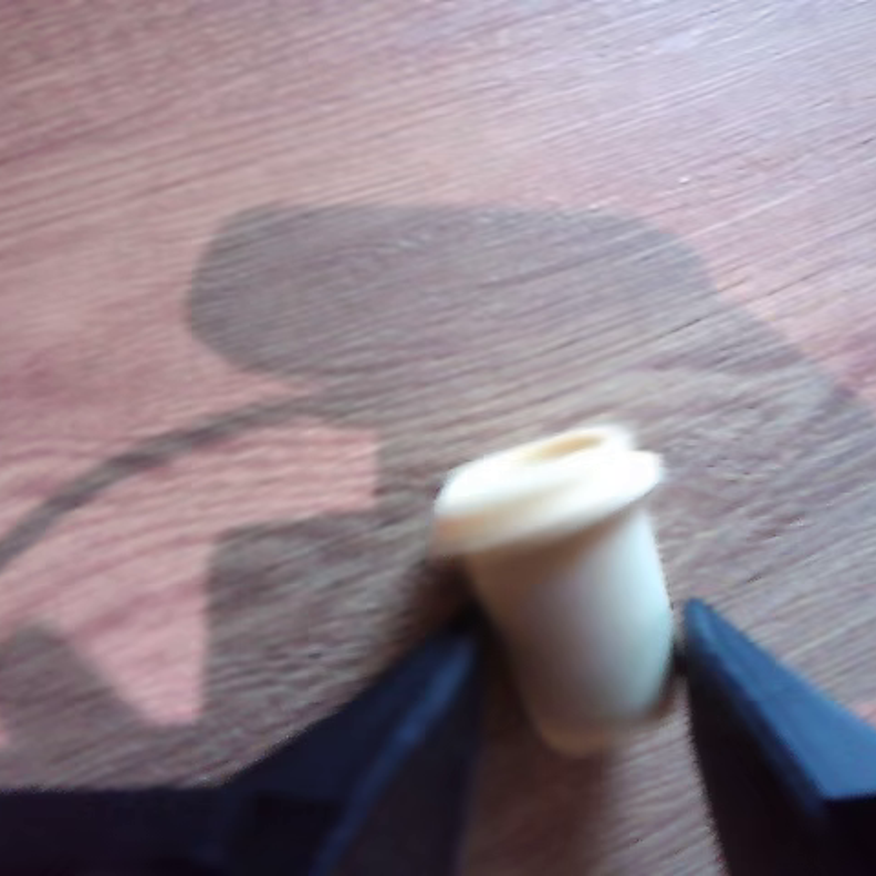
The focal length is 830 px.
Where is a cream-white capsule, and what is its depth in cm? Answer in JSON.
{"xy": [548, 521], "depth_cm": 11.1}
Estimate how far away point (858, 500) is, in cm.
16.6
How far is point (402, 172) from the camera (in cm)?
15.3
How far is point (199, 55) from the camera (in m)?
0.147
